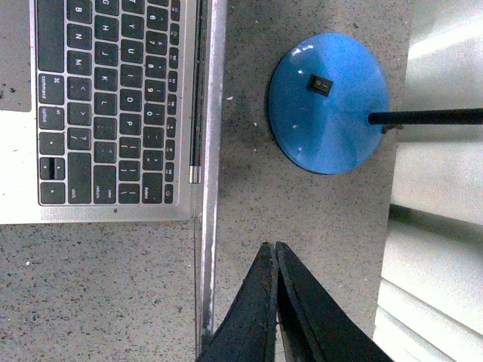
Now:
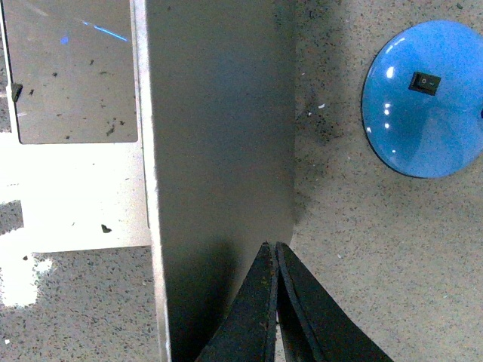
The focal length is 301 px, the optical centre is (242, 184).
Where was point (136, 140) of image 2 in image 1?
[29, 111]
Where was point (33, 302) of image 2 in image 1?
out of view
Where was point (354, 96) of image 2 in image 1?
[261, 93]
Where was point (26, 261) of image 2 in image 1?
out of view
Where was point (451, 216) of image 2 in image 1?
[347, 211]
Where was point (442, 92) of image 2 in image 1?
[338, 97]
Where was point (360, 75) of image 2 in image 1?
[267, 73]
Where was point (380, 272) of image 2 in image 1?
hidden
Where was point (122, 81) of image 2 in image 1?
[15, 46]
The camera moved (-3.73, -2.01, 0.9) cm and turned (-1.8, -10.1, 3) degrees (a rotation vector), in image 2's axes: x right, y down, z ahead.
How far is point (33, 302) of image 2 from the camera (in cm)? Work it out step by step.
In image 1: out of view, so can't triangulate
Depth by eye ≈ 24.4 cm
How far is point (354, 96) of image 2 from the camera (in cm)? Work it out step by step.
In image 1: (261, 93)
Lens distortion: small
Corrected for the turn = (261, 93) rotated by (1.8, 10.1, -3) degrees = (311, 78)
Parallax in x = 311 - 354 = -43 px
Pixels from centre = 311 - 242 = 69 px
Depth = (focal length * move right - pixels from centre * move ahead) / parallax = (301 * (-3.73) - 69 * 0.9) / (-43) = (-1122.73 - 62.1) / (-43) = -1184.83 / (-43) = 27.6 cm
